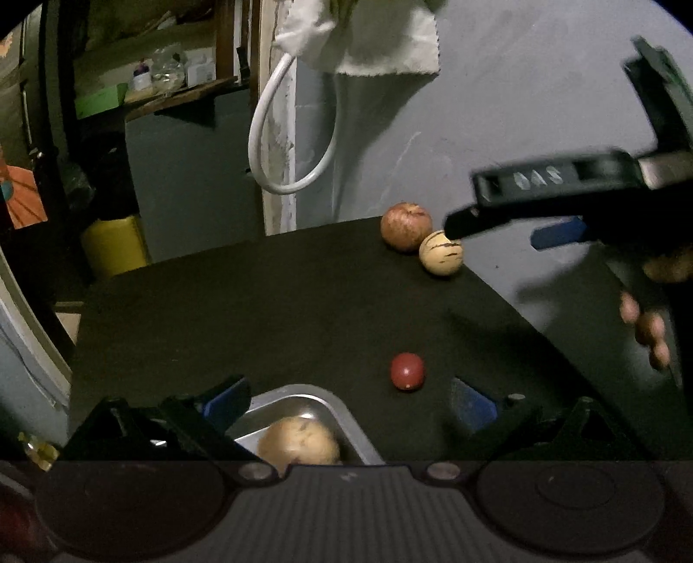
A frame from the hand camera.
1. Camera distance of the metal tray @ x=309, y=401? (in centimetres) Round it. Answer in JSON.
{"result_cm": 23}
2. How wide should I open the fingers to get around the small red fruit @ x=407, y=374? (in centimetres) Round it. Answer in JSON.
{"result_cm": 3}
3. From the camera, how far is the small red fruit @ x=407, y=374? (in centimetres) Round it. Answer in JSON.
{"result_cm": 24}
